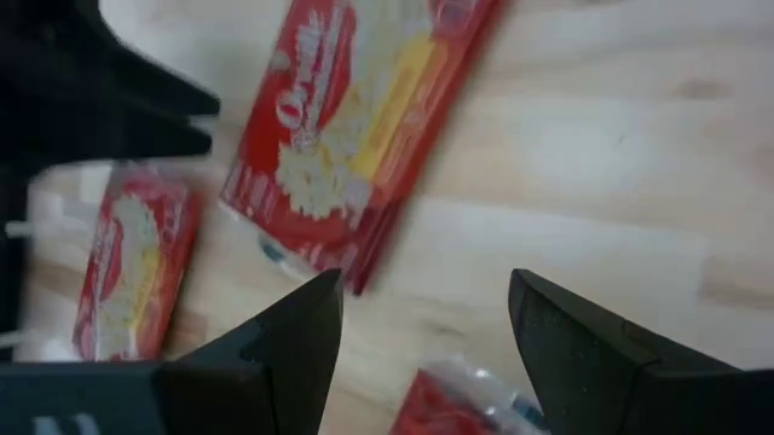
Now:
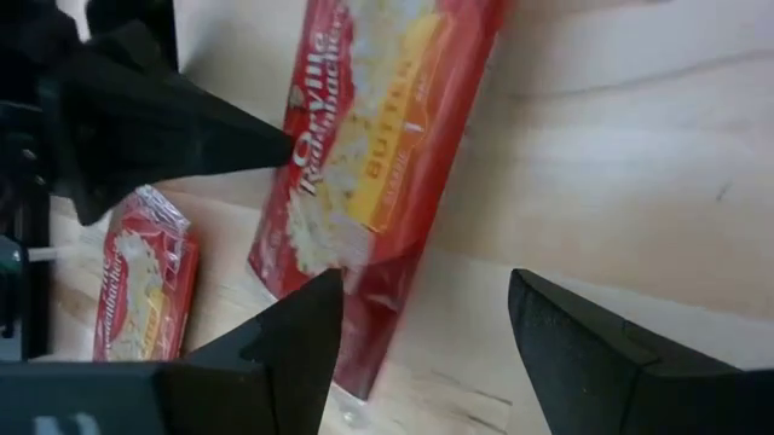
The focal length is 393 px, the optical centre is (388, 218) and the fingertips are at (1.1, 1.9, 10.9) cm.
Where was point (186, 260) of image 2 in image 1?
[186, 220]
